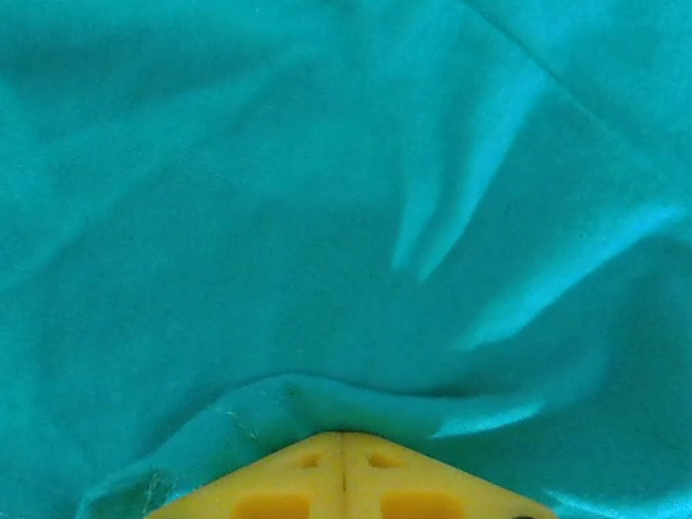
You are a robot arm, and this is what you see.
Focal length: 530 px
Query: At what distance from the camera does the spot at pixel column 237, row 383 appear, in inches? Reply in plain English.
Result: From where the picture was taken, the spot at pixel column 237, row 383 is about 3.6 in away.
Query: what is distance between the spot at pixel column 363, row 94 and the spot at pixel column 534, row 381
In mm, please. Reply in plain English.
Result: The spot at pixel column 363, row 94 and the spot at pixel column 534, row 381 are 55 mm apart.
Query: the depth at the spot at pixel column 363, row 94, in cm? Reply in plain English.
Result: The spot at pixel column 363, row 94 lies at roughly 8.5 cm from the camera.
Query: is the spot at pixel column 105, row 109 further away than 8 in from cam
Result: No
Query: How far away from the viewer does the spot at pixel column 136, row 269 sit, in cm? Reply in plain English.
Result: In camera coordinates, the spot at pixel column 136, row 269 has a depth of 8.8 cm.
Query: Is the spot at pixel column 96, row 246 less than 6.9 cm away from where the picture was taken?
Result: No
